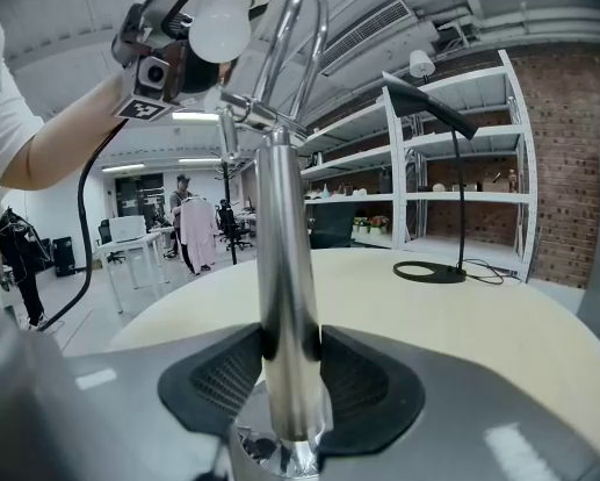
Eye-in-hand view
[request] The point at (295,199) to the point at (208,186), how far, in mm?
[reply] About 5696 millimeters, straight-line.
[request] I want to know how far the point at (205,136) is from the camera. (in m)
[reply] Around 3.346 meters.
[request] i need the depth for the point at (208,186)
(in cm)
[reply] 477.8 centimeters from the camera.
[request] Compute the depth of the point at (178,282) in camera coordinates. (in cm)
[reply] Depth: 213.1 centimeters.
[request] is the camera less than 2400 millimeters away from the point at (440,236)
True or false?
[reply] True.
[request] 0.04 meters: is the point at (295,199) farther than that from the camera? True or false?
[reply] True.
